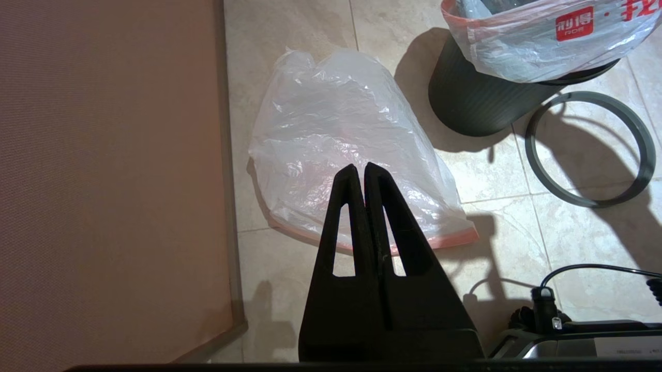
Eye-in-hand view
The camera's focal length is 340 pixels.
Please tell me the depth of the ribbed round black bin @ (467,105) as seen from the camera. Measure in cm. About 60.6 cm
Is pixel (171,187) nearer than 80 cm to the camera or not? Yes
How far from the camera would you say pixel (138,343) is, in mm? About 338 mm
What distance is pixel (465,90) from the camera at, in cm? About 57.2 cm
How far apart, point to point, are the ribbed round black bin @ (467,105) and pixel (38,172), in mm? About 601 mm
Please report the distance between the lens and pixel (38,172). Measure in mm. About 242 mm
